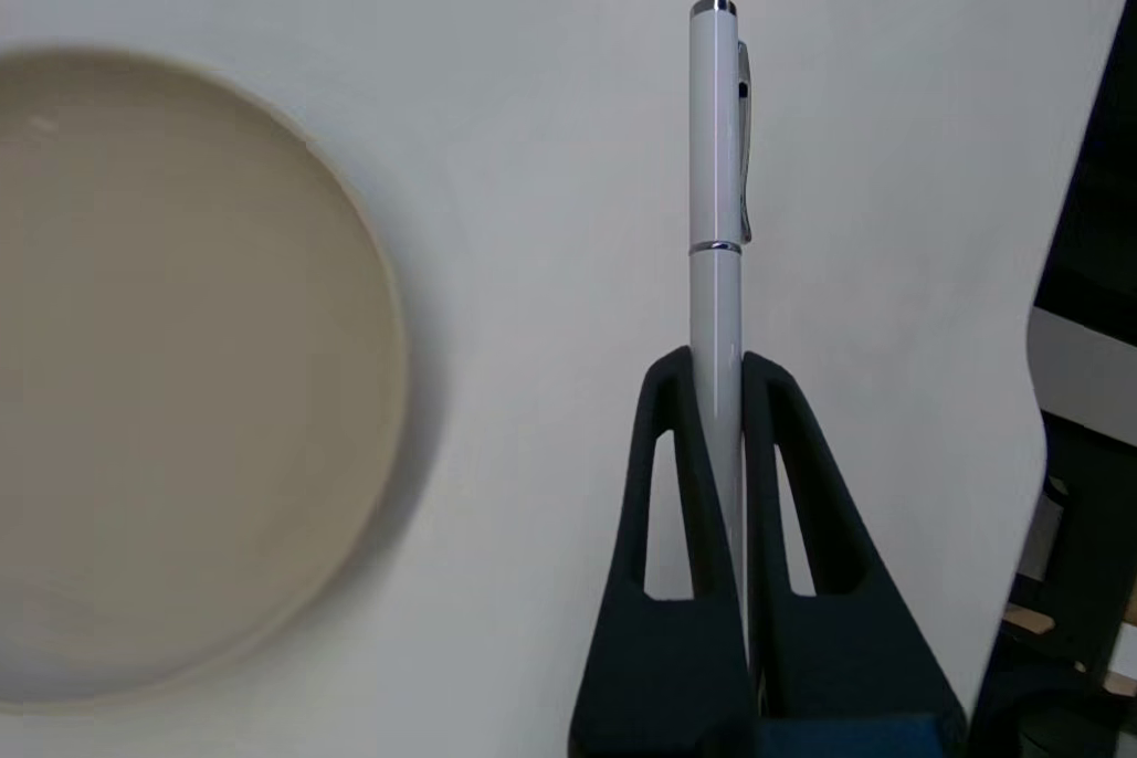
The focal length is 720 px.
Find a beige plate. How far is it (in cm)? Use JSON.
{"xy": [180, 338], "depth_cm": 24.6}
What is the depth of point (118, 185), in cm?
24.5
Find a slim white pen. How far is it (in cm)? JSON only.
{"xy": [720, 235], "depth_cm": 11.6}
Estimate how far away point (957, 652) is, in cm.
26.7
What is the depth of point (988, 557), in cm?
27.0
